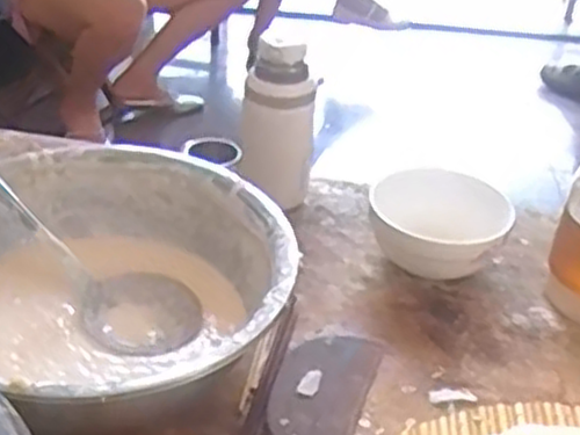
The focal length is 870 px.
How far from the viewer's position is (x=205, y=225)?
86.4 cm

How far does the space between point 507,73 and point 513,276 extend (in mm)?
1963

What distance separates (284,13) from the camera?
264.5 centimetres

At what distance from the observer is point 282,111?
3.245ft

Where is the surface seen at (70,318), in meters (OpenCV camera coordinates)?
(-0.208, 0.095, 0.809)

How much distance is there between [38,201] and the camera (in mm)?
866

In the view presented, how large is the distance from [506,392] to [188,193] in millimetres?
360

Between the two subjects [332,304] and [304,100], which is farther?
[304,100]

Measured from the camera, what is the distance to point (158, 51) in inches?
92.32

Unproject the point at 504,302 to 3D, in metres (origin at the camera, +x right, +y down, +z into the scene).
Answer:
(0.226, 0.090, 0.932)

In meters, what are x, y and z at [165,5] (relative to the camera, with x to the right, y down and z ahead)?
(-0.312, -0.531, 2.159)

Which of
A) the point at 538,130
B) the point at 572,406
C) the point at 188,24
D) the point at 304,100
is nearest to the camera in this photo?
the point at 572,406

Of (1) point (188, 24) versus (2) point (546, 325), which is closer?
(2) point (546, 325)

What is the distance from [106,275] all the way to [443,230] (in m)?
0.358

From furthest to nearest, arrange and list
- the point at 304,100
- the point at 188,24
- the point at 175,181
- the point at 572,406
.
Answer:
1. the point at 188,24
2. the point at 304,100
3. the point at 175,181
4. the point at 572,406

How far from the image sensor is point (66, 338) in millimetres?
804

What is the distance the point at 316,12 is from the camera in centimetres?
267.4

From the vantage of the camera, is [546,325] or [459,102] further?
[459,102]

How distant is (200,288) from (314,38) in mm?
1975

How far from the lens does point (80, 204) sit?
0.873 meters

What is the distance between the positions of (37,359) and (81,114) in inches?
59.34

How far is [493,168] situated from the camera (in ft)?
9.413

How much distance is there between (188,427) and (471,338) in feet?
1.020
